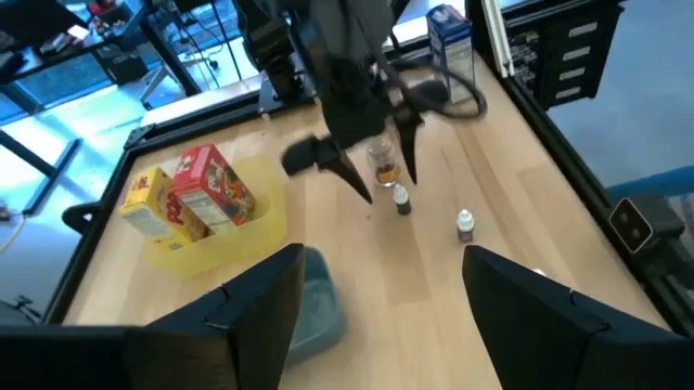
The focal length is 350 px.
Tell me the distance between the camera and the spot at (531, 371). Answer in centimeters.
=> 7.3 centimetres.
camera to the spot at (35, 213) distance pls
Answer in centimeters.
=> 237.3 centimetres.
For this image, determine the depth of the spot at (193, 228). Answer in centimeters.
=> 49.0 centimetres.
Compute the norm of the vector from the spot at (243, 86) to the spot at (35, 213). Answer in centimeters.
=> 252.4 centimetres.
